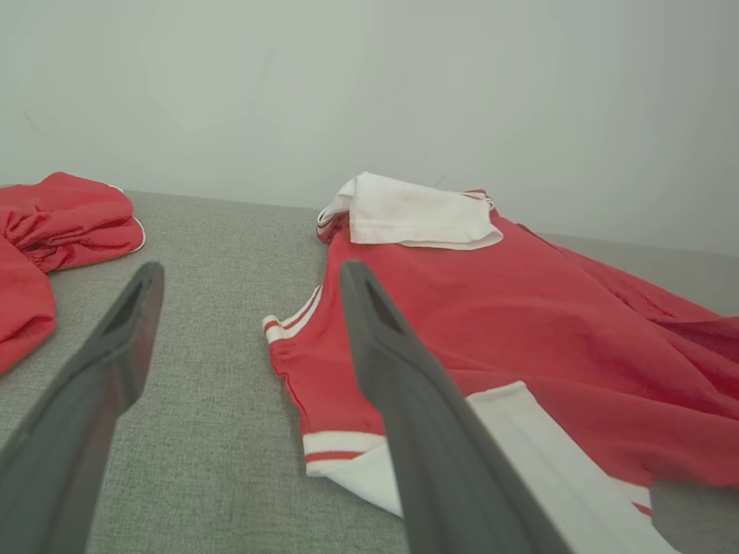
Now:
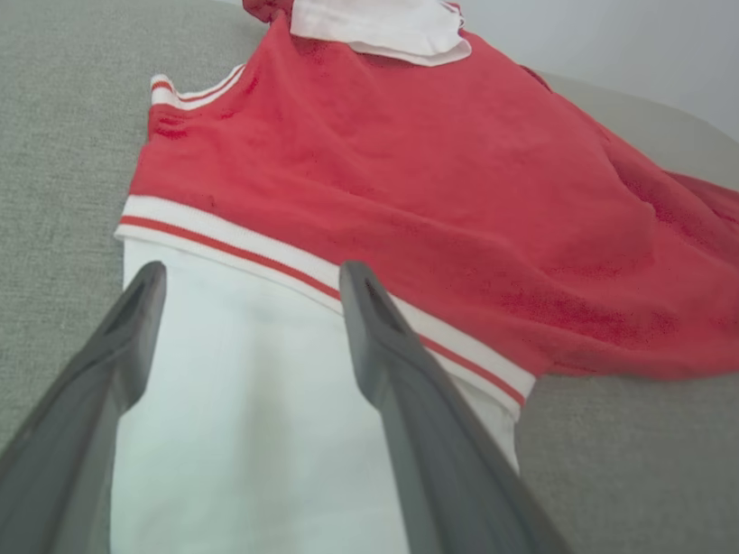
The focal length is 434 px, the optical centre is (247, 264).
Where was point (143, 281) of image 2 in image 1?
on the gripper
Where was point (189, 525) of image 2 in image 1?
out of view
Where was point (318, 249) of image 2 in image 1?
hidden
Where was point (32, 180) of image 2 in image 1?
[208, 453]
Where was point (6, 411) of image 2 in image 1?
out of view
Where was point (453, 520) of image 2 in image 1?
on the gripper
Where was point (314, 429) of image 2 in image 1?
out of view
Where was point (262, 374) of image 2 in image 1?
out of view
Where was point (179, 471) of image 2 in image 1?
out of view
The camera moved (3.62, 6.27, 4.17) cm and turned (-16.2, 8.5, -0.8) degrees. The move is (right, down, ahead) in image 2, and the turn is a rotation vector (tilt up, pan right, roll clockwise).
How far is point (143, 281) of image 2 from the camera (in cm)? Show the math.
Same point in image 1: it moves with the camera, so can't triangulate
Depth ≈ 9.7 cm
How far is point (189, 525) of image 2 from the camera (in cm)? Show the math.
Same point in image 1: out of view, so can't triangulate
Depth ≈ 11.1 cm
